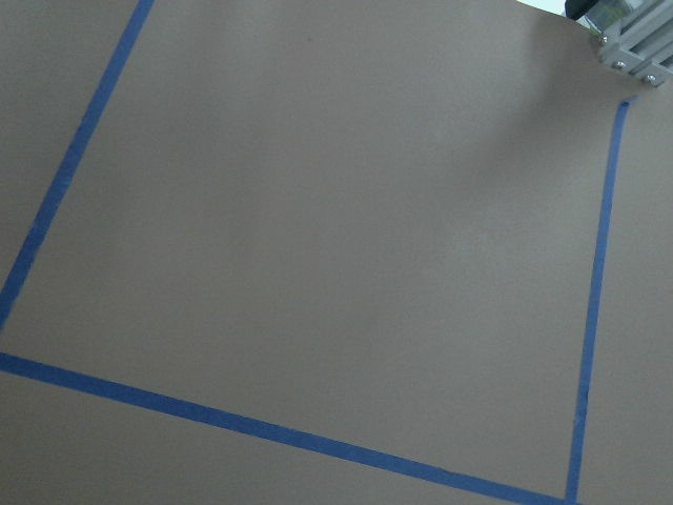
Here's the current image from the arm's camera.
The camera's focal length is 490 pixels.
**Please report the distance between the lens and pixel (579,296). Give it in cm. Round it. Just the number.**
38

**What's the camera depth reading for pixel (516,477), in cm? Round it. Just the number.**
34

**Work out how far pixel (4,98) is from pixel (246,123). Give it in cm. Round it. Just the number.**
16

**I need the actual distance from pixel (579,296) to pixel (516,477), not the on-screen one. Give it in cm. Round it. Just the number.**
14

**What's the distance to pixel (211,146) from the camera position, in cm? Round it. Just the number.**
34

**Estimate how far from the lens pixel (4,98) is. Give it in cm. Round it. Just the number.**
32

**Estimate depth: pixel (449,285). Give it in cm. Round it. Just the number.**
36

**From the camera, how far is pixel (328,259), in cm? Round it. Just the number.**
34

